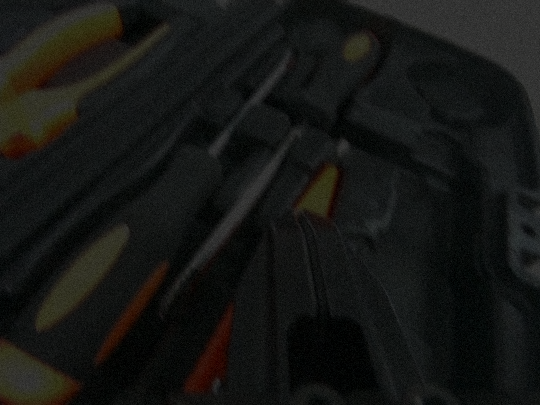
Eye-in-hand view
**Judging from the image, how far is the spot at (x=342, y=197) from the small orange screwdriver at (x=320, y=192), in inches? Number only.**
0.3

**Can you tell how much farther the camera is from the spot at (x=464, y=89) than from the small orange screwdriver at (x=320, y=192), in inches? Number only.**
2.7

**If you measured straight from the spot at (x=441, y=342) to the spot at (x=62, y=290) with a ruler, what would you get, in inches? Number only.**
4.4

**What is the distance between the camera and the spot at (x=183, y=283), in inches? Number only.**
3.9

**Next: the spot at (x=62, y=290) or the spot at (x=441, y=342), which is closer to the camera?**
spot at (x=62, y=290)

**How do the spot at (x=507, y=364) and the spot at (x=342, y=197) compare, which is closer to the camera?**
spot at (x=507, y=364)

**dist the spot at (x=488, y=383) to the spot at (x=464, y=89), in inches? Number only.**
6.2

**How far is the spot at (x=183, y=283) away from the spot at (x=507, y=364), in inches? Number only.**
3.6

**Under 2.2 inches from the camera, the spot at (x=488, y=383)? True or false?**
False

